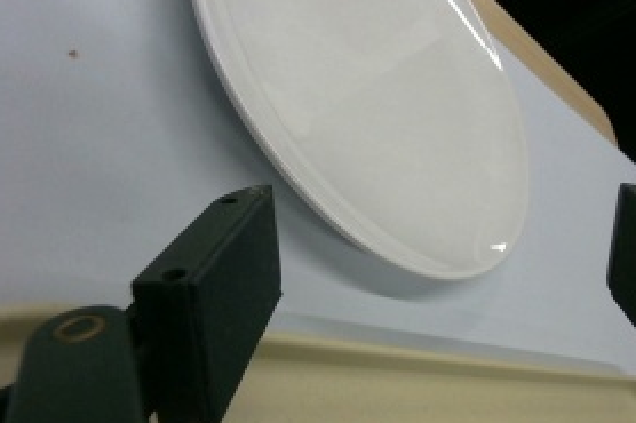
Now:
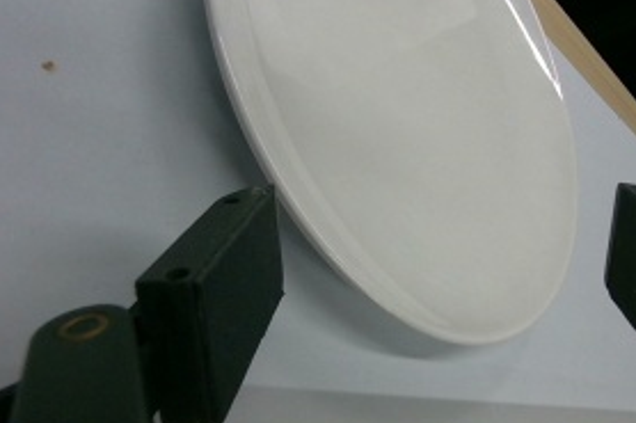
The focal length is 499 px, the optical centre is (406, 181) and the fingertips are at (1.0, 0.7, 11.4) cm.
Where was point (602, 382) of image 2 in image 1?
[569, 332]
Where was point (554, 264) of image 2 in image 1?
[512, 220]
